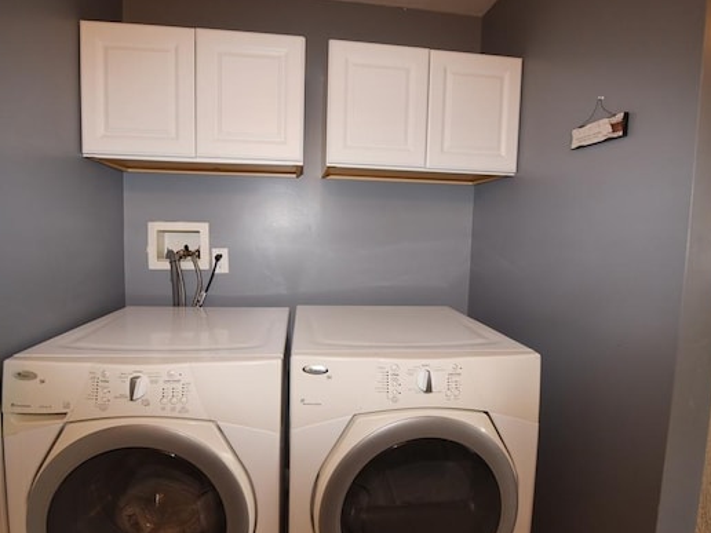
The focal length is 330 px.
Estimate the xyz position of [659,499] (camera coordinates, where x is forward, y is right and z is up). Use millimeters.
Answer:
(918, 764, -590)

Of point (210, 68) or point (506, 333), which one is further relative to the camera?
point (506, 333)

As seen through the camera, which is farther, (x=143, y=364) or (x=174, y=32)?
(x=174, y=32)

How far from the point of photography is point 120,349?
924 millimetres

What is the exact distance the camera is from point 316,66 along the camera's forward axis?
5.21 feet

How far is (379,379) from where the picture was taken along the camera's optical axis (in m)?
0.94

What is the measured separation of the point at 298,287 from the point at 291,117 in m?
0.83

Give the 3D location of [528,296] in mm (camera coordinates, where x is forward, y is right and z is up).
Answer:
(1409, 696, -121)

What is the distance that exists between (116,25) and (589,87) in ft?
5.39

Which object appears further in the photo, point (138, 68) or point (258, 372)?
point (138, 68)

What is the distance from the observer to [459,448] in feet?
3.21

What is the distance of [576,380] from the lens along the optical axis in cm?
117

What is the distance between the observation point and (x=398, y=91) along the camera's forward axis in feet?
4.34

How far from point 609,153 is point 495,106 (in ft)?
1.78

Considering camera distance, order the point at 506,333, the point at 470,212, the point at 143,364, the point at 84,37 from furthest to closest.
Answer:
1. the point at 470,212
2. the point at 506,333
3. the point at 84,37
4. the point at 143,364

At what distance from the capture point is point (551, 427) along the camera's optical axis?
4.22 ft

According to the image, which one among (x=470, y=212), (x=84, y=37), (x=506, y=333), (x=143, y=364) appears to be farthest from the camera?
(x=470, y=212)

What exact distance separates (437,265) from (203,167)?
50.7 inches

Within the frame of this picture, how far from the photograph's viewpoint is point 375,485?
0.96m

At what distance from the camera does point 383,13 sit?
1654 mm

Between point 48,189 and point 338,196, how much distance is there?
3.79ft

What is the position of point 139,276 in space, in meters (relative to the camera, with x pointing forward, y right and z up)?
(1.56, -1.09, -0.05)

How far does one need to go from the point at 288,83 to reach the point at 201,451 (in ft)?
4.13
